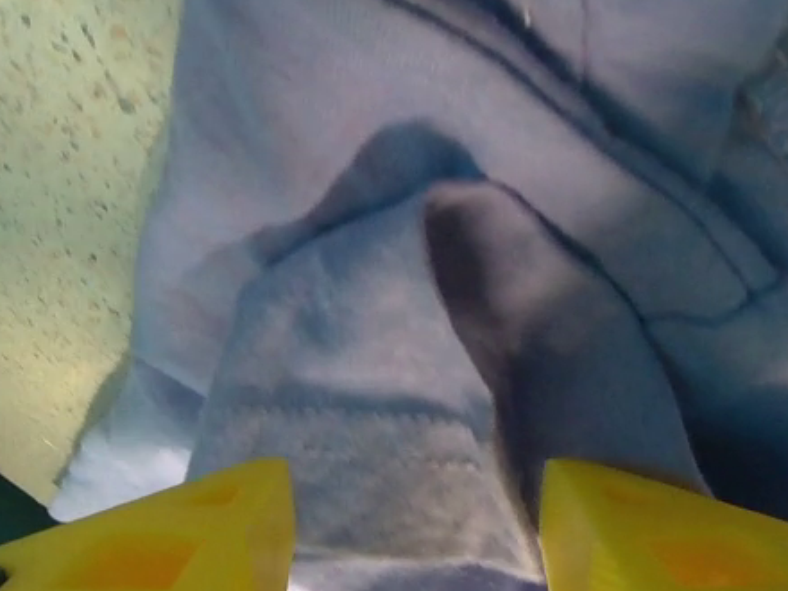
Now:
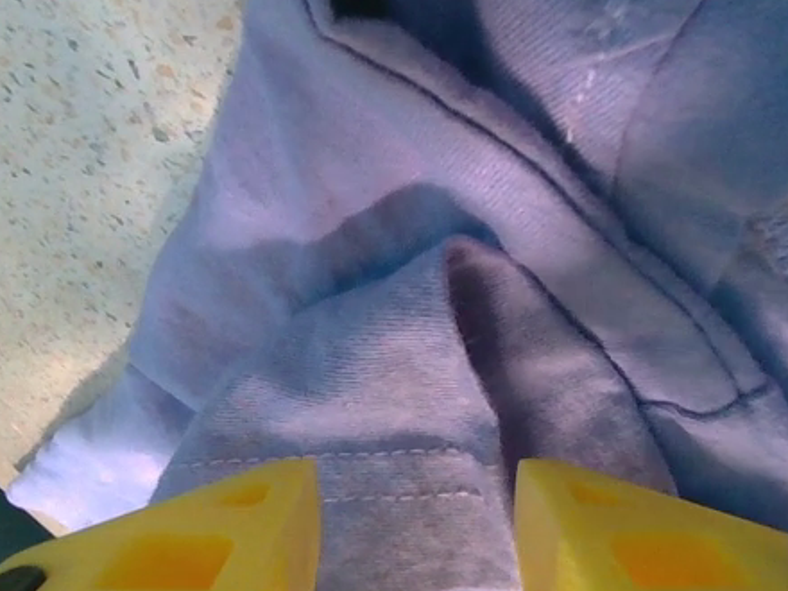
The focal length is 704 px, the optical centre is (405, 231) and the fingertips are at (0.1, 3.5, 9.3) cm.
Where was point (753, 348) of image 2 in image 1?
[759, 241]
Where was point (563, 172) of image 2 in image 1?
[525, 59]
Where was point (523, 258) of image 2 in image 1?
[502, 174]
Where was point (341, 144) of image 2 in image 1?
[295, 73]
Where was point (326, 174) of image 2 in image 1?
[293, 120]
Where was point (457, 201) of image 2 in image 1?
[428, 126]
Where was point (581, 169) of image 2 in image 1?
[545, 54]
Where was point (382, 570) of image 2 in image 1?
[388, 530]
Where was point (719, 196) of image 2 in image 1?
[698, 62]
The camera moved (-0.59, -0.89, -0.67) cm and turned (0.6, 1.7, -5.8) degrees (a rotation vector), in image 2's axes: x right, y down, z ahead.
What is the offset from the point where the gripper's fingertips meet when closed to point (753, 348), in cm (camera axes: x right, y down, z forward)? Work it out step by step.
Match in image 1: (759, 241)
Lens distortion: small
Without the rotation = (759, 241) rotated by (-0.6, -1.7, 5.8) degrees = (730, 282)
Disparity in y = 282 - 348 = -66 px
Pixels from centre = 282 - 231 = 51 px
Depth = (focal length * move down - pixels from centre * move ahead) / disparity = (704 * (-0.89) - 51 * (-0.67)) / (-66) = (-626.56 - (-34.17)) / (-66) = -592.39 / (-66) = 9.0 cm
Right of the camera = (x - centre x) * depth / focal length = (753 - 405) * 9.0 / 704 = 4.4 cm
Down from the camera = (y - centre y) * depth / focal length = (348 - 231) * 9.0 / 704 = 1.5 cm
Offset = (right, down, depth) - fingertips = (4.4, 1.5, 9.0) - (0.1, 3.5, 9.3) = (4.3, -2.0, -0.3) cm
Would the fingertips close on that exact spot? no
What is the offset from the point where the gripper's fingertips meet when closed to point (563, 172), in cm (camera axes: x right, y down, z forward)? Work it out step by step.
Match in image 1: (525, 59)
Lens distortion: small
Without the rotation = (525, 59) rotated by (-0.6, -1.7, 5.8) degrees = (520, 79)
Disparity in y = 79 - 172 = -93 px
Pixels from centre = 79 - 231 = -152 px
Depth = (focal length * move down - pixels from centre * move ahead) / disparity = (704 * (-0.89) - (-152) * (-0.67)) / (-93) = (-626.56 - 101.84) / (-93) = -728.4 / (-93) = 7.8 cm
Right of the camera = (x - centre x) * depth / focal length = (563 - 405) * 7.8 / 704 = 1.8 cm
Down from the camera = (y - centre y) * depth / focal length = (172 - 231) * 7.8 / 704 = -0.7 cm
Offset = (right, down, depth) - fingertips = (1.8, -0.7, 7.8) - (0.1, 3.5, 9.3) = (1.7, -4.2, -1.5) cm
Would the fingertips close on that exact spot? no
